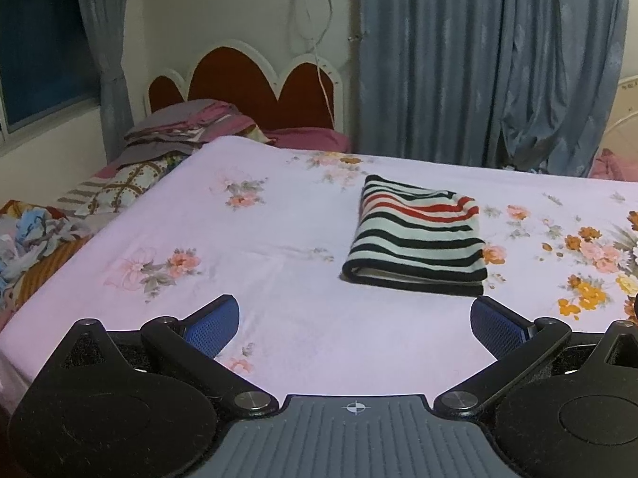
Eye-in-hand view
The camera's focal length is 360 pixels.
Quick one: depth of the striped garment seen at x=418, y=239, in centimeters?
approximately 56.8 cm
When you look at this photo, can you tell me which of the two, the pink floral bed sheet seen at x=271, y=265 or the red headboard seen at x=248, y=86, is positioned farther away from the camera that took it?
the red headboard
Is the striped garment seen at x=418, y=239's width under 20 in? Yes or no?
yes
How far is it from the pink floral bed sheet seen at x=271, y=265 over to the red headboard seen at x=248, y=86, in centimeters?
approximately 173.2 cm
